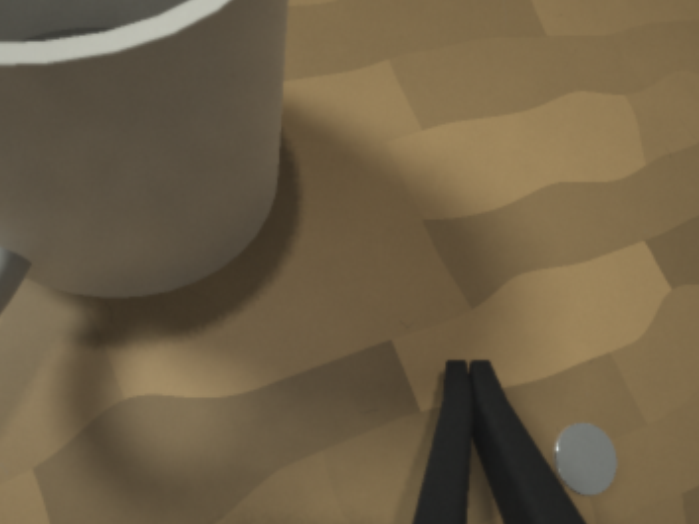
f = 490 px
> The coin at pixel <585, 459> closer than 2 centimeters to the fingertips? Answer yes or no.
no
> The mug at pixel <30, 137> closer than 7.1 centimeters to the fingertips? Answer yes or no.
no
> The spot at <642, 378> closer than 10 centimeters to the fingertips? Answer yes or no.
yes
